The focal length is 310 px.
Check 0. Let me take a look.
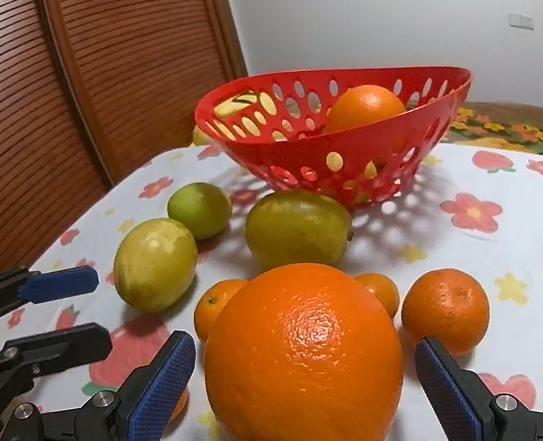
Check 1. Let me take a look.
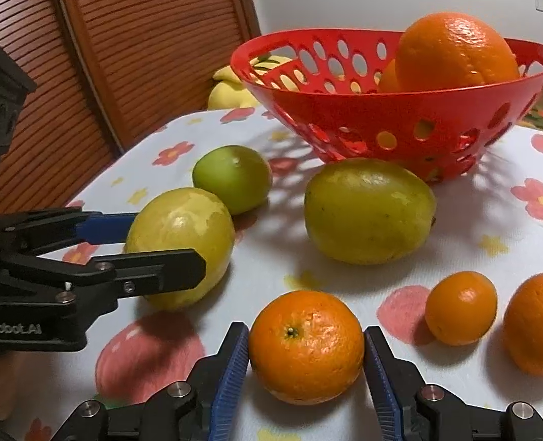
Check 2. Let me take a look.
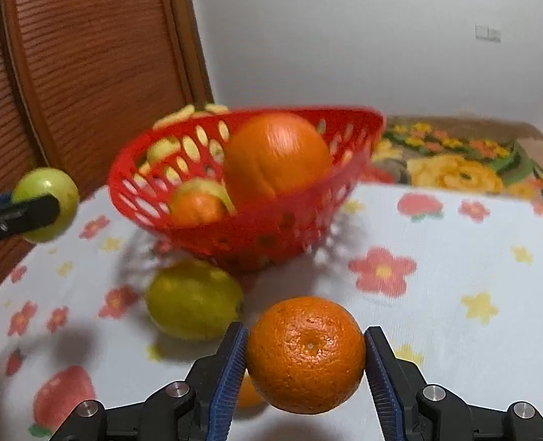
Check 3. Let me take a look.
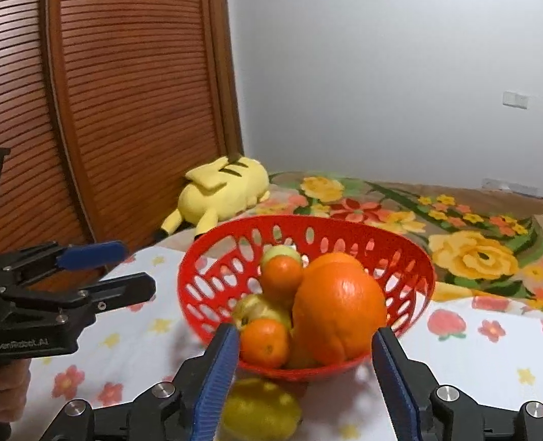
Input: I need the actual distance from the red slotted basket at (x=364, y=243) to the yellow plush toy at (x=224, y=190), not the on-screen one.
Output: About 792 mm.
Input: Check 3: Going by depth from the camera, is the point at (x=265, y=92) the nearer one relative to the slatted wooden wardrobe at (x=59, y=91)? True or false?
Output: False.
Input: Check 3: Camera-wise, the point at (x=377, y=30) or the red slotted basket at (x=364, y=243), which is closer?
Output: The red slotted basket at (x=364, y=243) is closer.
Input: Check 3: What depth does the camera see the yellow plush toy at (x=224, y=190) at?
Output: Around 1086 mm.
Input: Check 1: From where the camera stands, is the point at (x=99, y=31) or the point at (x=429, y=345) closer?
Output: The point at (x=429, y=345) is in front.
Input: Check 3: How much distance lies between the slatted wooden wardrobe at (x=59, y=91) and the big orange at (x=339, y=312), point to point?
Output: It comes to 855 mm.
